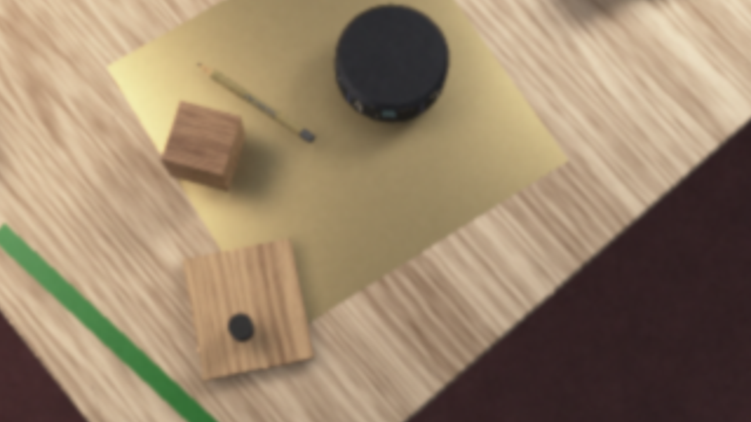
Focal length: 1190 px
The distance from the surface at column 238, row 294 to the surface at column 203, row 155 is 103 mm.
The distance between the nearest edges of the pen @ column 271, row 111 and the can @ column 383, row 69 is 35 mm.
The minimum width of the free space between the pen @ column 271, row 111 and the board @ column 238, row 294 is 75 mm.
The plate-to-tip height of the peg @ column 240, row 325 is 18 mm.
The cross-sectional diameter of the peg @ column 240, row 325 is 18 mm.
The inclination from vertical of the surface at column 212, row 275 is 90°.
